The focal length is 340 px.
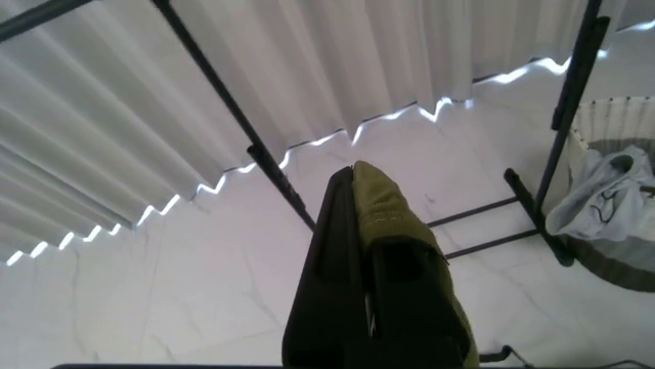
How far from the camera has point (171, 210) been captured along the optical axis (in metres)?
1.832

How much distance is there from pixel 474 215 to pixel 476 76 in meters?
0.730

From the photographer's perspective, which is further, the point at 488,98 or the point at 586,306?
the point at 488,98

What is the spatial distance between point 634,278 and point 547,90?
35.48 inches

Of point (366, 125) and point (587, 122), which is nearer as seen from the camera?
point (587, 122)

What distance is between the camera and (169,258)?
163.7 cm

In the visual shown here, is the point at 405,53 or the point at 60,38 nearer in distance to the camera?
the point at 60,38

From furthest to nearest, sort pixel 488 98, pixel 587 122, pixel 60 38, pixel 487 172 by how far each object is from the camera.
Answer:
pixel 488 98
pixel 487 172
pixel 60 38
pixel 587 122

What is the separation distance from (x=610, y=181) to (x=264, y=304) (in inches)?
46.26

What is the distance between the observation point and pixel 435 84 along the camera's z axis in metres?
1.495

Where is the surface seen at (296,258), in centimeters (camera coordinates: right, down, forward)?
(-12.6, 31.3, 140.9)

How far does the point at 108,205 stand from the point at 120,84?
0.721 meters

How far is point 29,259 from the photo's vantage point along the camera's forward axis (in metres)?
1.984

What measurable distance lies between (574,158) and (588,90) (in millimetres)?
805

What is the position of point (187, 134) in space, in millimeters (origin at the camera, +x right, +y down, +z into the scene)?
(-657, -239, 1570)

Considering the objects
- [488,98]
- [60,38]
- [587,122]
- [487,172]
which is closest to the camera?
[587,122]

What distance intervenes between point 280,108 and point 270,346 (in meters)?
1.023

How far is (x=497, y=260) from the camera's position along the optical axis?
1148 mm

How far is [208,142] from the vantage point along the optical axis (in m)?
1.629

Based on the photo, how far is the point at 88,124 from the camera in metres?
1.323

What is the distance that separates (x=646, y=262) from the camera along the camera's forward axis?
2.765ft

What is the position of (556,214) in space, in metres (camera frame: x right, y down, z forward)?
(0.570, 0.074, 0.814)

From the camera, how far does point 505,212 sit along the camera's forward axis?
4.039 feet
